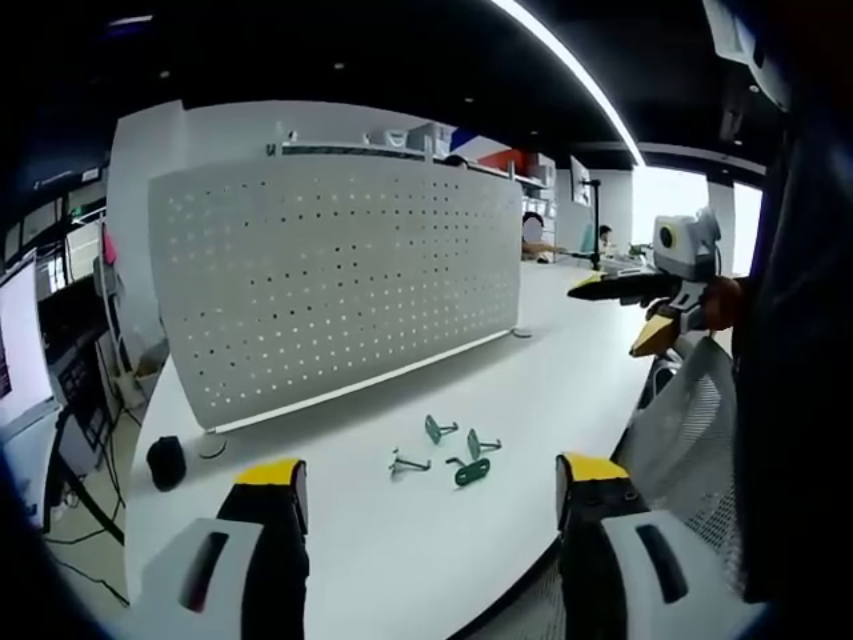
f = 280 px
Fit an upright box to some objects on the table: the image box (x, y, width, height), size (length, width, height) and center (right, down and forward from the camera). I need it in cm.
1. green metal hook: [445, 457, 45, 30]; [4.5, 1.5, 1.8]; [4.7, 16.9, 27.3] cm

